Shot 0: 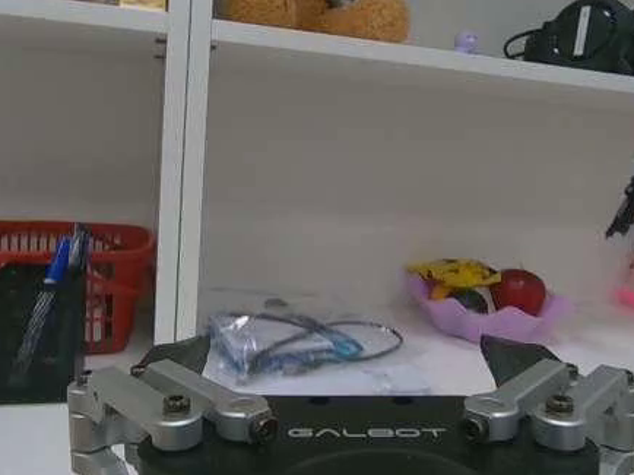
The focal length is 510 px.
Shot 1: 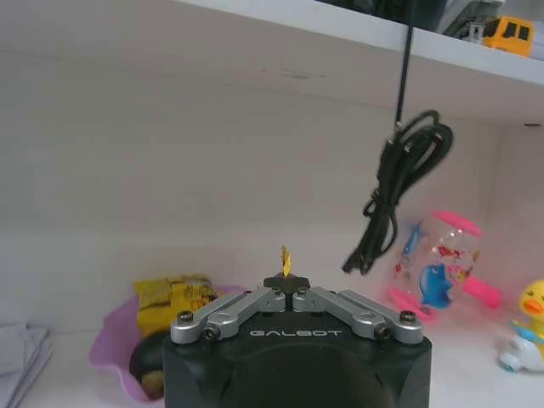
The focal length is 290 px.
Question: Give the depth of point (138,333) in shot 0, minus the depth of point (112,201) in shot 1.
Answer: 0.242 m

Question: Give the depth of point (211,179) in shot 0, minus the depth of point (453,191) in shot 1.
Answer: 0.145 m

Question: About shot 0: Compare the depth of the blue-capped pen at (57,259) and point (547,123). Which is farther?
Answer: point (547,123)

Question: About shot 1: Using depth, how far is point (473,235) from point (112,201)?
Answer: 0.501 m

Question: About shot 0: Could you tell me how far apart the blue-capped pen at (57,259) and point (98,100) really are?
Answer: 0.233 m

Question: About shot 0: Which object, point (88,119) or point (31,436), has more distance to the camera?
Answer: point (88,119)

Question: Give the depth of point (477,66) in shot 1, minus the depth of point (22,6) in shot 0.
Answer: -0.178 m

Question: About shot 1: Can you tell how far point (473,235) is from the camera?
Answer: 0.442 m

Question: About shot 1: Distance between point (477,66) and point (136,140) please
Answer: 0.323 m

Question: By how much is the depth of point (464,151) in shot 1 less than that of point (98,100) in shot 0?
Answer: 0.080 m

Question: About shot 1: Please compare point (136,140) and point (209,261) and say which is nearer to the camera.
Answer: point (136,140)

